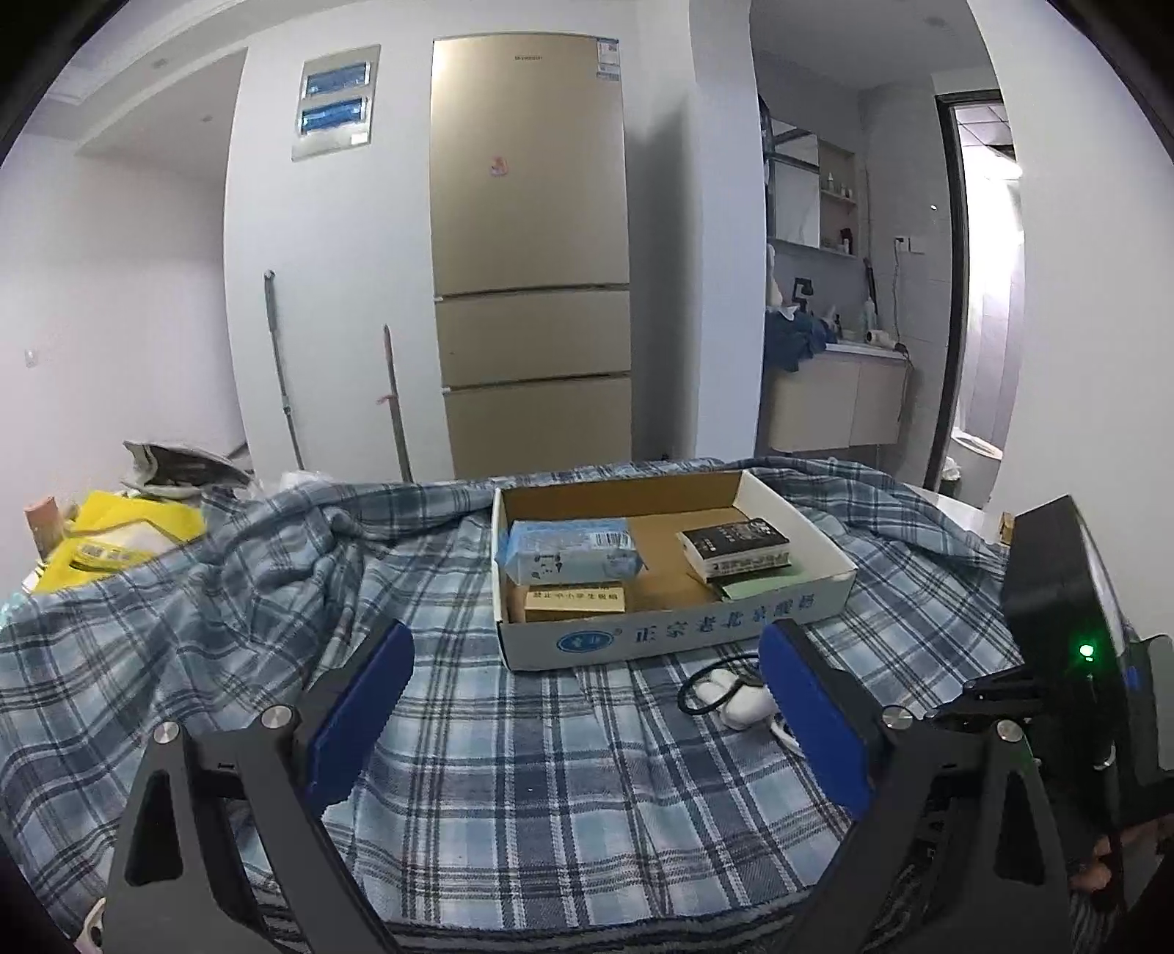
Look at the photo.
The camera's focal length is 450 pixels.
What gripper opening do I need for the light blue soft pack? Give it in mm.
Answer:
It's about 39 millimetres across.
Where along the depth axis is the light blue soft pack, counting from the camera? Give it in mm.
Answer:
Roughly 249 millimetres.
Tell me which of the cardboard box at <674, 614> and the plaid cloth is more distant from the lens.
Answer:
The cardboard box lies farther out.
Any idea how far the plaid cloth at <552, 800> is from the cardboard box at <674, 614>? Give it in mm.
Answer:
It's about 122 millimetres.
